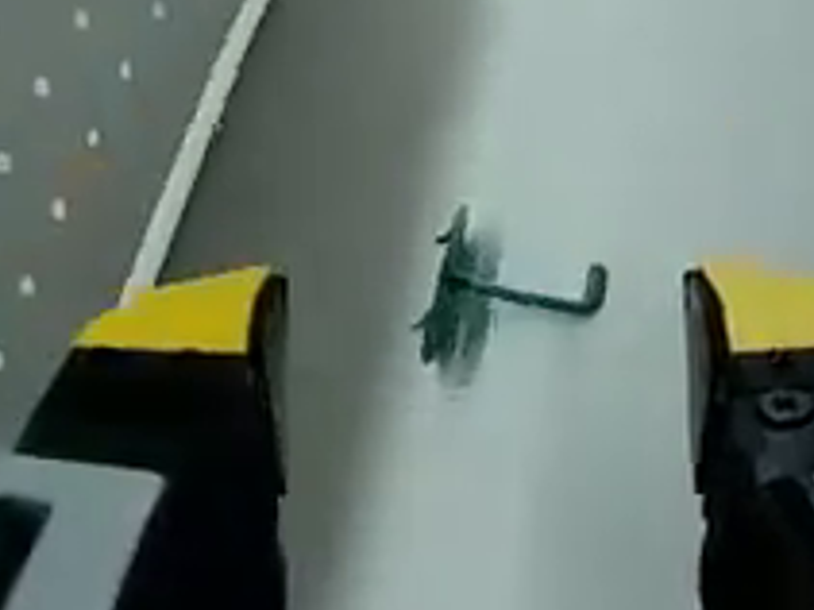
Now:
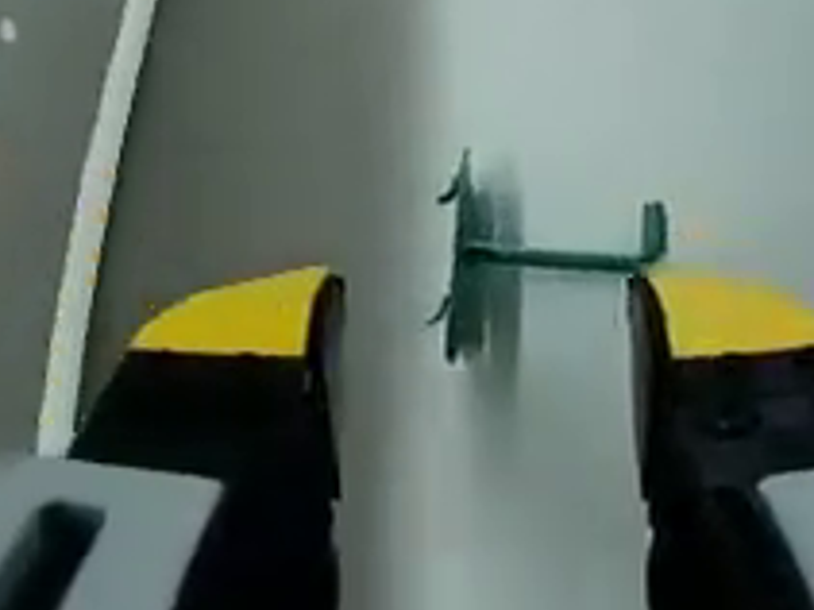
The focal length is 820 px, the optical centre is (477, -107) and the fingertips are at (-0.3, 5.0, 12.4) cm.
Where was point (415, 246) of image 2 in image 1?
[415, 277]
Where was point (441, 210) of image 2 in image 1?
[437, 247]
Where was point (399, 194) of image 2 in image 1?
[408, 237]
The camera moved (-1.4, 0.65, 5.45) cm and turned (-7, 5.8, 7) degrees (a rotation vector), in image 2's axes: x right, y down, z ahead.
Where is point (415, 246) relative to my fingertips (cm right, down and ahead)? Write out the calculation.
In image 1: (415, 277)
Lens distortion: too large to triangulate
Depth by eye ≈ 16.6 cm
Right of the camera ≈ -1.3 cm
Down from the camera ≈ 7.7 cm
From the fingertips = (right, down, depth) - fingertips = (-1.3, 7.7, 16.6) - (-0.3, 5.0, 12.4) = (-1.0, 2.7, 4.2) cm
Between the fingers? no
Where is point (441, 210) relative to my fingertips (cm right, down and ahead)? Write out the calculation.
In image 1: (437, 247)
Lens distortion: too large to triangulate
Depth by eye ≈ 17.0 cm
Right of the camera ≈ -0.8 cm
Down from the camera ≈ 6.9 cm
From the fingertips = (right, down, depth) - fingertips = (-0.8, 6.9, 17.0) - (-0.3, 5.0, 12.4) = (-0.5, 1.9, 4.6) cm
Between the fingers? no
